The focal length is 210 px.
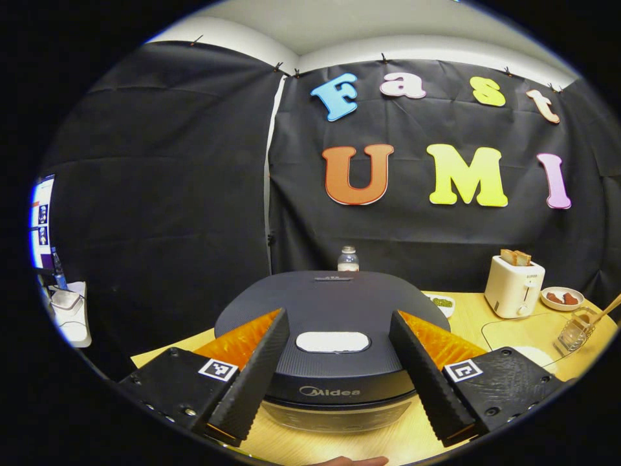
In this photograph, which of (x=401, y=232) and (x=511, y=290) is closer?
(x=511, y=290)

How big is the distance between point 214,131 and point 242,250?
0.654m

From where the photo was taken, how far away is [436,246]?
27.41 inches

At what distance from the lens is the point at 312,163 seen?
3.027 ft

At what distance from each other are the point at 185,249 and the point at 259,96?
3.163 ft

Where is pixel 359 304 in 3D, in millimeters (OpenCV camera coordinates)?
(46, 80, 187)

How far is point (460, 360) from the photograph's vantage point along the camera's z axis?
6.4 cm

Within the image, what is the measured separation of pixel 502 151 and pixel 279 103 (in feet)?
3.913

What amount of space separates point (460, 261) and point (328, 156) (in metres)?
0.776

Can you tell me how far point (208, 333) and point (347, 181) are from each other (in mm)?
803

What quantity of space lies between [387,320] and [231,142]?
101.2 centimetres

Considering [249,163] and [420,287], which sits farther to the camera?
[249,163]

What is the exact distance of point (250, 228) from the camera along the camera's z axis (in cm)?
94.9

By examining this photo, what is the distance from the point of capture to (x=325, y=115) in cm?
89.2

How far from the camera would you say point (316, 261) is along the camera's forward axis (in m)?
0.947

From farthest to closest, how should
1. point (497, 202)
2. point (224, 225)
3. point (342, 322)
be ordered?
point (224, 225)
point (497, 202)
point (342, 322)

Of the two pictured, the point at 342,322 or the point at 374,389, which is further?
the point at 342,322

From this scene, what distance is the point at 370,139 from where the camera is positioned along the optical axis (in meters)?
0.804

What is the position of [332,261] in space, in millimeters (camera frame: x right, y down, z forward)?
(93, 144, 894)

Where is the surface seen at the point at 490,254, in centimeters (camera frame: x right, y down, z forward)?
(70.2, 9.5, 58.3)

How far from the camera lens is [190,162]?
746 millimetres

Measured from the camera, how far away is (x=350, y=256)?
56.6cm

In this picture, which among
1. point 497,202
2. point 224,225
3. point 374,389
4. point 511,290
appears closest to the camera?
point 374,389
